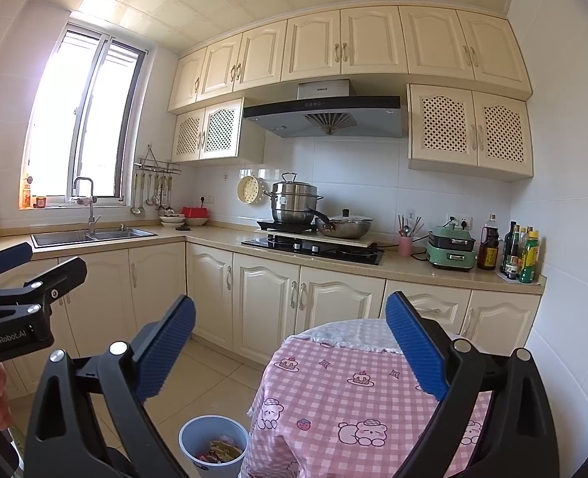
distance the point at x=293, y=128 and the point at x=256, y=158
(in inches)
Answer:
15.9 inches
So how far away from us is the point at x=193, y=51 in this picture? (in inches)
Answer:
61.4 inches
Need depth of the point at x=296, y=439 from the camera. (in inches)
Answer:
11.1 inches
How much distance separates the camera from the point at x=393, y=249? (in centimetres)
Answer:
146.2 centimetres
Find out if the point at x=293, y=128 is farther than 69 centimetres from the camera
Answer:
yep
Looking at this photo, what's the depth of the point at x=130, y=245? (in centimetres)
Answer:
112.4 centimetres
